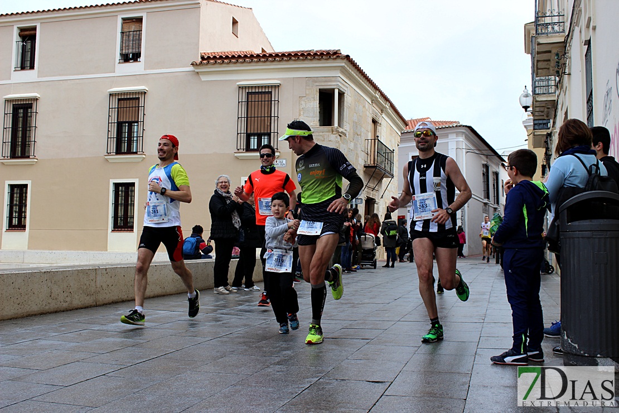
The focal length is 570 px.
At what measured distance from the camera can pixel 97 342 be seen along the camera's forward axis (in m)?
4.95

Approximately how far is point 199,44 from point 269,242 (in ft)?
62.2

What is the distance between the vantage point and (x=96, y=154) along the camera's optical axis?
23625 millimetres

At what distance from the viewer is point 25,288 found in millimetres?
6395

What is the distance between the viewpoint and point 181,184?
19.8 ft

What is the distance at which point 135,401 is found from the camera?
317 centimetres

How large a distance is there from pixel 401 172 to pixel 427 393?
37127 millimetres

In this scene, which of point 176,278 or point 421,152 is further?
point 176,278

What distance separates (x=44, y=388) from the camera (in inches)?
136

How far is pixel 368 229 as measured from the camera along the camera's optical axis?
754 inches

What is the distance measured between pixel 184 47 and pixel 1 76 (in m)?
8.79

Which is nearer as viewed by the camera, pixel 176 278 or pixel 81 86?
pixel 176 278

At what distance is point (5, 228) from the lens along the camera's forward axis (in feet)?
79.9

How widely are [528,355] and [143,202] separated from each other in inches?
814

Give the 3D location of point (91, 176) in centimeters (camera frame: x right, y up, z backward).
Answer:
(-898, 123, -2353)

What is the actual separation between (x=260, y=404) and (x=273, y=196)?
318 centimetres

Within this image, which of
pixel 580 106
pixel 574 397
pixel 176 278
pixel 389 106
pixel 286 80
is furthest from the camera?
pixel 389 106

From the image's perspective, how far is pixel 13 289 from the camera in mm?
6223

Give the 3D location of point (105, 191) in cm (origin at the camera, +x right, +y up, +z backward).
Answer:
(-837, 61, -2342)

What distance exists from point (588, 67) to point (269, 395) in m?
9.43

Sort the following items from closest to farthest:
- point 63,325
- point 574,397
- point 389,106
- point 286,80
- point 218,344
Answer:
point 574,397 < point 218,344 < point 63,325 < point 286,80 < point 389,106

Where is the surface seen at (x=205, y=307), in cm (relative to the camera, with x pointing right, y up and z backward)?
(-136, -133, -749)

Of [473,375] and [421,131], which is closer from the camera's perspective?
[473,375]
